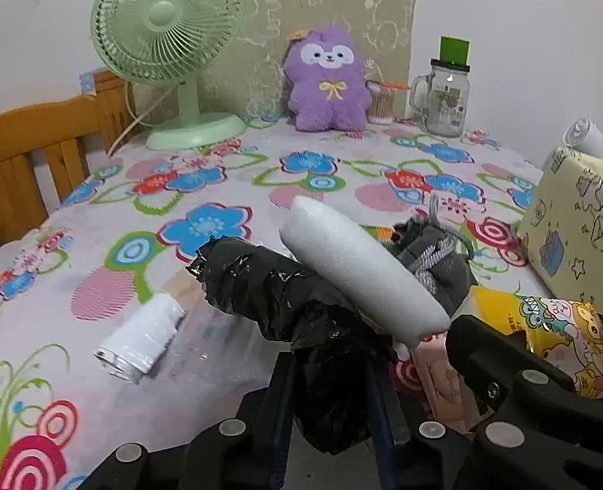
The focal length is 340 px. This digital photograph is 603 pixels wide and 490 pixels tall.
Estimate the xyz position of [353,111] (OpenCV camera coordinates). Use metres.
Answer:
(0.082, -0.224, 0.537)

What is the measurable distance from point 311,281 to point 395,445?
0.066 metres

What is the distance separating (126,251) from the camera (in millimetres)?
265

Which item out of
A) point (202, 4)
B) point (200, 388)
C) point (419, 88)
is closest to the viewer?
point (200, 388)

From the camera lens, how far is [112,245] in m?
0.275

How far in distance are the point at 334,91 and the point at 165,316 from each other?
0.466 m

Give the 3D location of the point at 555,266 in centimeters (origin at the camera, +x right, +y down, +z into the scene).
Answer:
(18.6, 1.2, 20.2)

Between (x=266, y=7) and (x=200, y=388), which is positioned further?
(x=266, y=7)

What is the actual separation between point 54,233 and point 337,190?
12.07 inches

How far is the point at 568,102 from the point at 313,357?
98.6 cm

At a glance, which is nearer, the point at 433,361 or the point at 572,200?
the point at 433,361

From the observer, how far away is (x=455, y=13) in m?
0.553

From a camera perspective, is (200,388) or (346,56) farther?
(346,56)

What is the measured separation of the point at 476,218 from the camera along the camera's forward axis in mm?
308

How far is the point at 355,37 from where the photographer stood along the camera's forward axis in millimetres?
588

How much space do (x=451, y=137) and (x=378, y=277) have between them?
555 mm

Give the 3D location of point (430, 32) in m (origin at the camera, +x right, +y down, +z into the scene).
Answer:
(0.256, -0.453, 0.581)

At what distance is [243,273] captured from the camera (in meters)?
0.133

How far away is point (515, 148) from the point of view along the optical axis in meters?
0.732

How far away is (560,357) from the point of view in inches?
3.60

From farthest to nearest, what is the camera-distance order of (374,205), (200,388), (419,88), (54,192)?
(54,192)
(419,88)
(374,205)
(200,388)

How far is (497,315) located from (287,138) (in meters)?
0.460

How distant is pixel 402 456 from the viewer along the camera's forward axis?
2.51 inches
